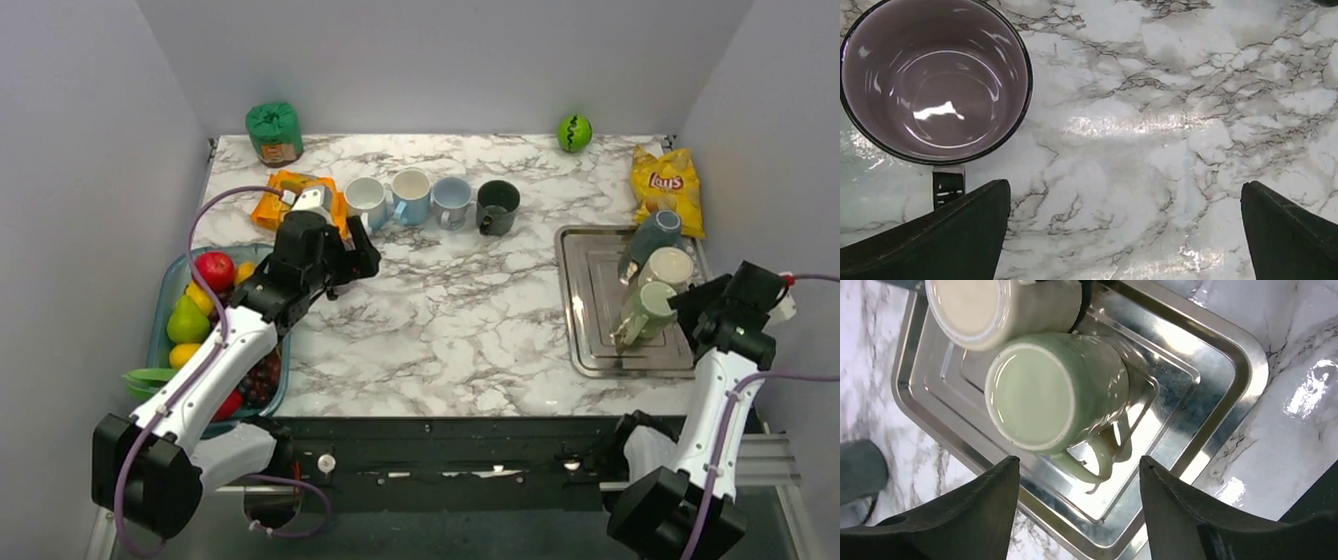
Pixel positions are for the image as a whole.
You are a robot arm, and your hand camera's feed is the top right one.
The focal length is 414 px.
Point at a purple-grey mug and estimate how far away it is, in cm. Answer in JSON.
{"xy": [933, 77], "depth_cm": 27.8}
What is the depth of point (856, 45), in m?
0.20
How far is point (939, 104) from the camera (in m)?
0.28
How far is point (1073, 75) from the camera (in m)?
0.32
